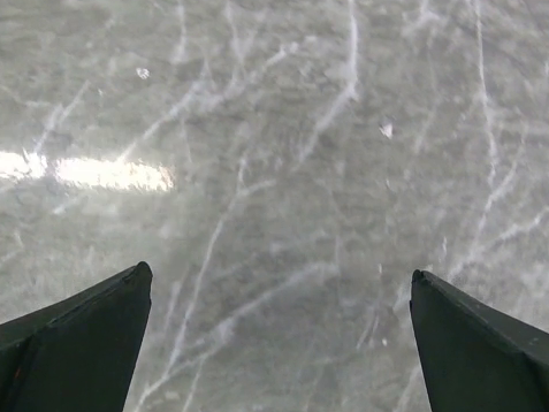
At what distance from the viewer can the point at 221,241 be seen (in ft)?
1.019

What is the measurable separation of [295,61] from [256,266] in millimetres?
147

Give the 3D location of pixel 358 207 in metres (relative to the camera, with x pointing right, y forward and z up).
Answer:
(0.062, 0.331, -0.001)

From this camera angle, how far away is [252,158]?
31.6 centimetres

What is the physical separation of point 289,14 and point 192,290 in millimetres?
204

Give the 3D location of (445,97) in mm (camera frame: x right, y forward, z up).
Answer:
(134, 347, 85)

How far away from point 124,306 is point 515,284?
0.334m

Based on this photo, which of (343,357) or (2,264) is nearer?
(2,264)

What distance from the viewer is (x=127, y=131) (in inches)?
11.79

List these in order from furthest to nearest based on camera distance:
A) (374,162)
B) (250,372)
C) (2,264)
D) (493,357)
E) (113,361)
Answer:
1. (374,162)
2. (250,372)
3. (2,264)
4. (113,361)
5. (493,357)

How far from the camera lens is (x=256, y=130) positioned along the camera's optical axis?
1.038 feet

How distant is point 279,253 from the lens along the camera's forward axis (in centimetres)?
31.8

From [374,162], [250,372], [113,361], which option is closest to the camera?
[113,361]

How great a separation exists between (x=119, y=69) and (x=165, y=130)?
4.8 centimetres

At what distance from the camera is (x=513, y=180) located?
0.359 metres

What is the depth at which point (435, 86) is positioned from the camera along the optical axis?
0.345 metres

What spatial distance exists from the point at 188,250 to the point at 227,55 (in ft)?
0.443

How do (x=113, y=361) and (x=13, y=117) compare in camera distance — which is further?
(x=13, y=117)

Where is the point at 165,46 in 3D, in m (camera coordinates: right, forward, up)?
(-0.072, 0.306, 0.105)

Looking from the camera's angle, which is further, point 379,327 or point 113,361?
point 379,327

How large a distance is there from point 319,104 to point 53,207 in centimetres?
19.0

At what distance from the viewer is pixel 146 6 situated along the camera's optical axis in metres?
0.304

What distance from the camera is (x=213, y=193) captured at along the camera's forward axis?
1.017 feet
